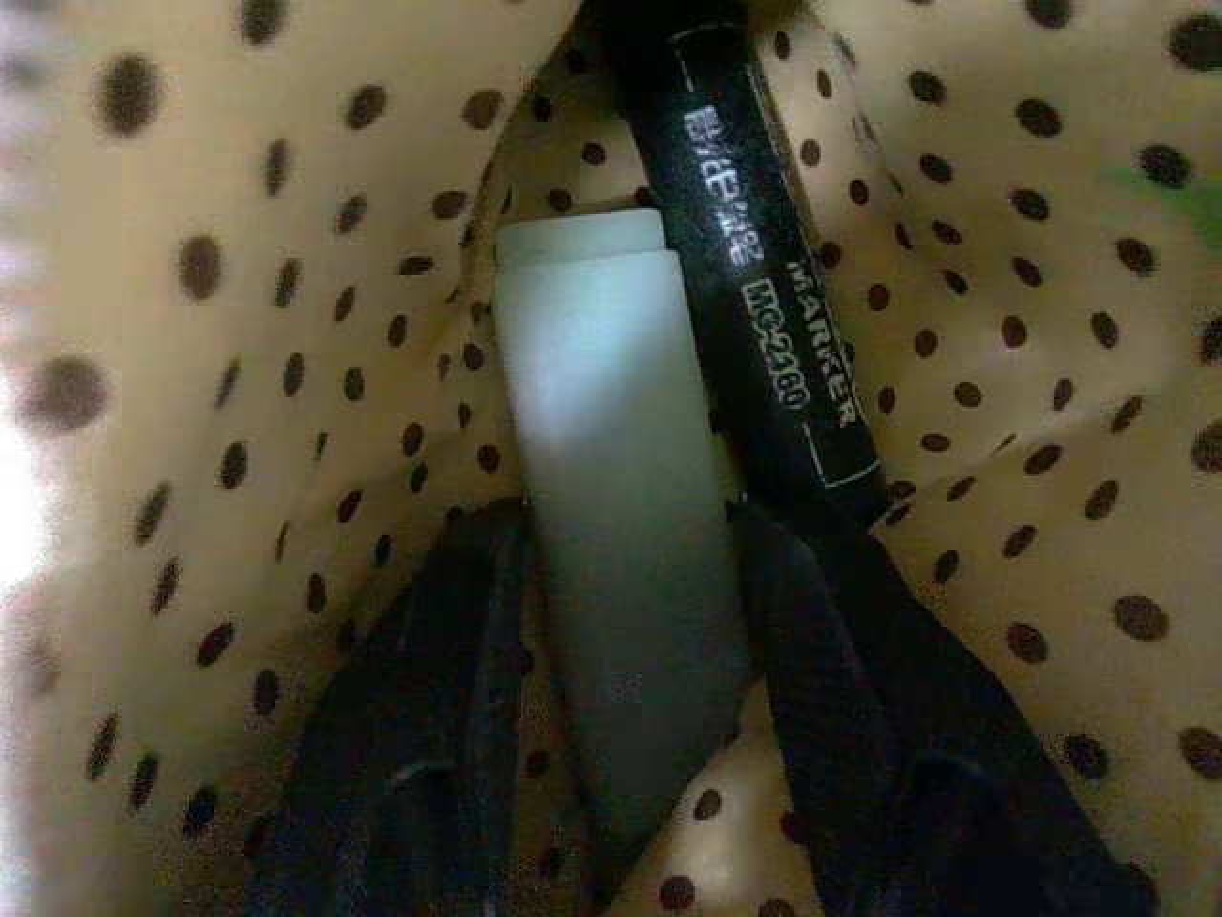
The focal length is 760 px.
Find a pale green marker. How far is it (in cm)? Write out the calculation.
Location: (611, 459)
Endpoints: (574, 217), (679, 790)
Apparent size = sqrt((679 - 574)**2 + (790 - 217)**2) = 583 px
True size ~ 7.5 cm
Distance from the camera = focal length * true size / apparent size = 760 * 7.5 / 583 = 9.8 cm
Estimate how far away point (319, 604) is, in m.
0.08
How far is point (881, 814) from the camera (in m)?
0.06
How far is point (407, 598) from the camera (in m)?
0.07
